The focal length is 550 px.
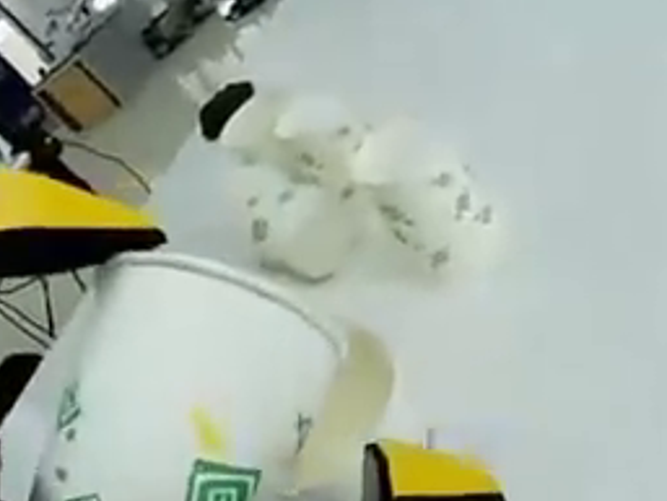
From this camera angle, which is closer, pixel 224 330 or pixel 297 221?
pixel 224 330

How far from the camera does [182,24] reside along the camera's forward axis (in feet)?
15.092

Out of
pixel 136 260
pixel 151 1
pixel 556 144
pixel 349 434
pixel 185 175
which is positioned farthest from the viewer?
pixel 151 1

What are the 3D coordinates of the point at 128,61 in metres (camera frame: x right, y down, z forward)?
(-1.790, -1.697, 4.410)

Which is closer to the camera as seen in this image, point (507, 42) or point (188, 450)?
point (188, 450)

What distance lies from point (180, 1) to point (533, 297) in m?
5.046

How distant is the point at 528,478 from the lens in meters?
0.217

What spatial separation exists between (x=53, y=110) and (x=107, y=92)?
2.368ft

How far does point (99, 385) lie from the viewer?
10.9 centimetres

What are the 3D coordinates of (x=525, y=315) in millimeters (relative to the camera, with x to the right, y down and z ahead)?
(103, 35, 276)

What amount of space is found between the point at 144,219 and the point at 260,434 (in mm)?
60

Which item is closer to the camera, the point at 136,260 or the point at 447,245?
the point at 136,260

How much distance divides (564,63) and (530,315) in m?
0.214

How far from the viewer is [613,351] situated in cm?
23.1

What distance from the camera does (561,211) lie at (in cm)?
30.1

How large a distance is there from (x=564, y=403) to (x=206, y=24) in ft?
16.105

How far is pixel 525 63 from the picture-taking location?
40.7cm

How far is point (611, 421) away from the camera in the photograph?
21.1 centimetres

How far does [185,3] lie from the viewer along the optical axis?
454.2 cm

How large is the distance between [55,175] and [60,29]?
4.628 m

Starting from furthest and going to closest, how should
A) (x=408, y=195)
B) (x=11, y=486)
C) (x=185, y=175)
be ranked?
(x=185, y=175)
(x=11, y=486)
(x=408, y=195)

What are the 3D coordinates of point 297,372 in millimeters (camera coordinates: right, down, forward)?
(-7, 28, 122)

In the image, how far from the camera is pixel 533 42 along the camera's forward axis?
0.418m
